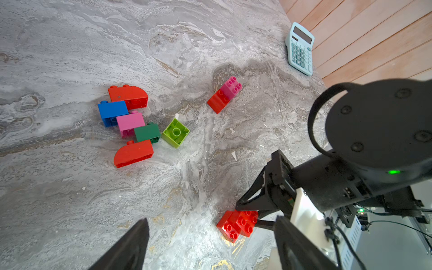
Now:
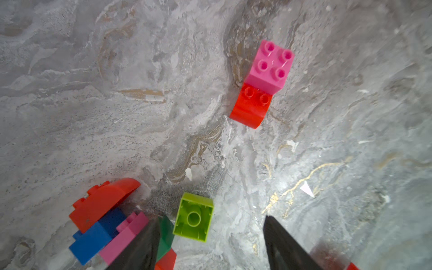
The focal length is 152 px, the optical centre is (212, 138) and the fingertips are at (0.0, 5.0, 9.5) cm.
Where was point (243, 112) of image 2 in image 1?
[214, 101]
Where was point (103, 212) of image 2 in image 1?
[130, 98]
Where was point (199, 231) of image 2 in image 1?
[176, 141]
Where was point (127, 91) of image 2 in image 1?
[159, 61]
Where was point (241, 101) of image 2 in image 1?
[215, 95]
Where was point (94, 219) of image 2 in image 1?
[122, 98]
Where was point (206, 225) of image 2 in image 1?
[181, 140]
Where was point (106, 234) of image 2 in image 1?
[126, 109]
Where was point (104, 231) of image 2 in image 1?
[126, 107]
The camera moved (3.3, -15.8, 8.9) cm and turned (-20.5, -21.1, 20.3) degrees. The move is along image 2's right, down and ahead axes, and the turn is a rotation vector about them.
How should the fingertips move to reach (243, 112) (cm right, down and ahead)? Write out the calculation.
In image 1: (214, 101)
Lens distortion: small
Corrected for the turn = (214, 101) rotated by (20.5, 21.1, -20.3) degrees = (250, 21)
Shift in y = 21 - 112 = -91 px
Pixels from centre = 21 - 138 = -117 px
Depth = (focal length · move down - pixels from centre · move ahead) / shift = (152 · (-15.8) - (-117) · 8.9) / (-91) = (-2401.6 - (-1041.3)) / (-91) = -1360.3 / (-91) = 14.9 cm
Right of the camera ≈ 3.1 cm
Down from the camera ≈ -2.4 cm
Offset = (right, down, depth) - fingertips = (3.1, -2.4, 14.9) - (0.0, 5.0, 9.5) = (3.1, -7.4, 5.4) cm
Between the fingers? no
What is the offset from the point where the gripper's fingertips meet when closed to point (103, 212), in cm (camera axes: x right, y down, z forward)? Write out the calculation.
In image 1: (130, 98)
Lens distortion: small
Corrected for the turn = (130, 98) rotated by (20.5, 21.1, -20.3) degrees = (169, 66)
Shift in y = 66 - 212 = -146 px
Pixels from centre = 66 - 138 = -72 px
Depth = (focal length · move down - pixels from centre · move ahead) / shift = (152 · (-15.8) - (-72) · 8.9) / (-146) = (-2401.6 - (-640.8)) / (-146) = -1760.8 / (-146) = 12.1 cm
Right of the camera ≈ -8.7 cm
Down from the camera ≈ 5.5 cm
Offset = (right, down, depth) - fingertips = (-8.7, 5.5, 12.1) - (0.0, 5.0, 9.5) = (-8.7, 0.5, 2.6) cm
Between the fingers? no
